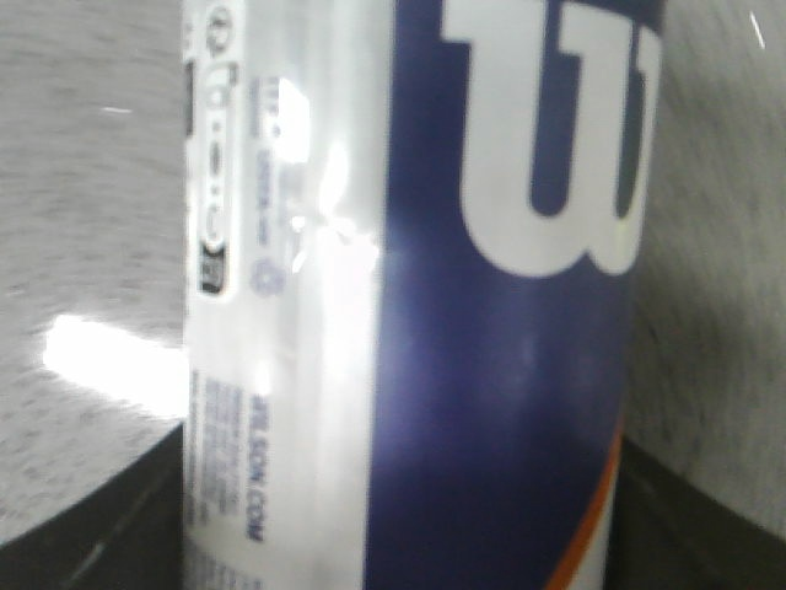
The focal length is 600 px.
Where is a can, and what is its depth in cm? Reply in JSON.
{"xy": [415, 172], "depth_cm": 6.9}
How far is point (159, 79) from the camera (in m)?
0.20
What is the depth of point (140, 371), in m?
0.19
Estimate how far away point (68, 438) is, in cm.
19.4
